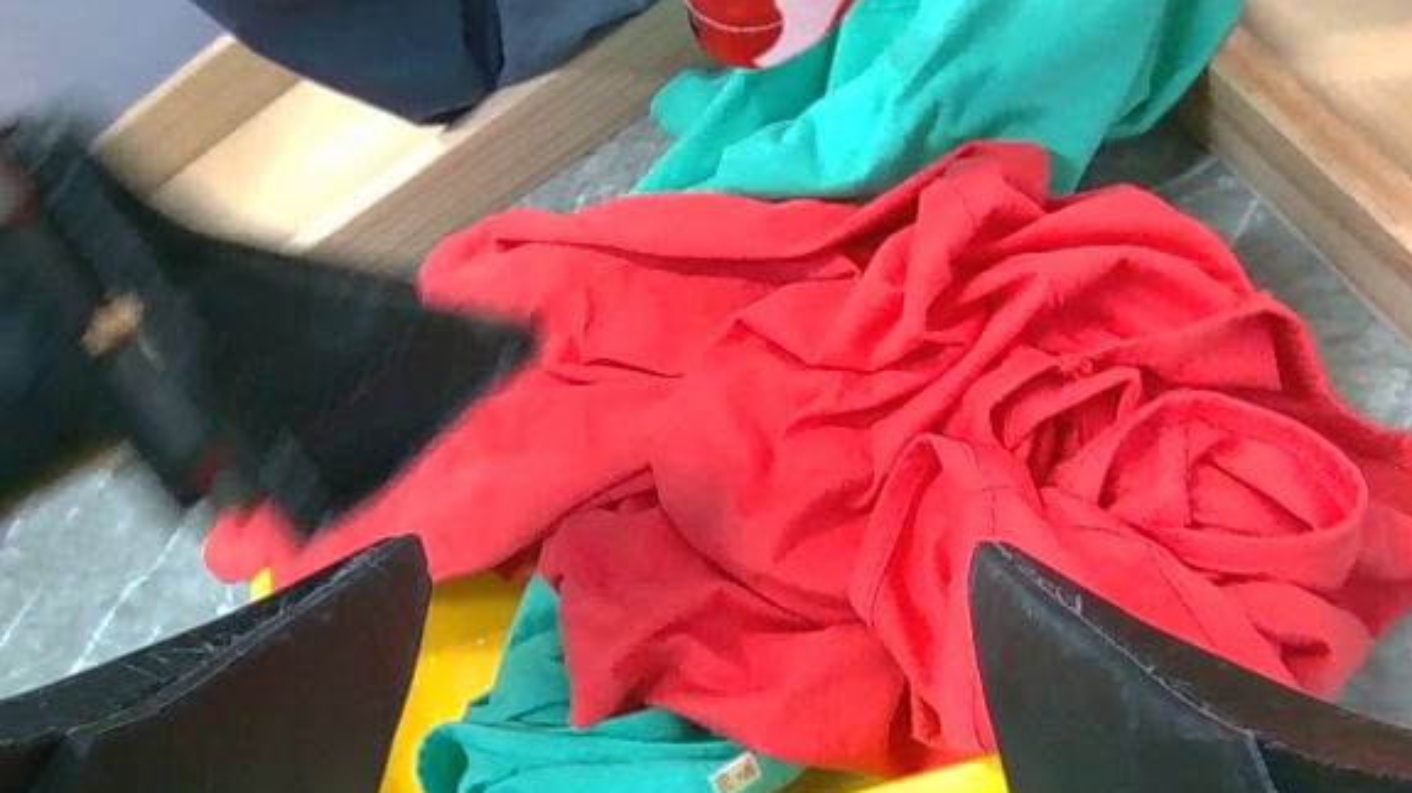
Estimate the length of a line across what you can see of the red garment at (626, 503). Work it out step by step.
True span ≈ 44.5 cm
Endpoints: (212, 563), (1337, 400)
Span in pixels = √((1337 − 212)² + (563 − 400)²) = 1137 px
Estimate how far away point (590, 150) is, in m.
0.52
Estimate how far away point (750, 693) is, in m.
0.30
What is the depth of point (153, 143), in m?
0.67
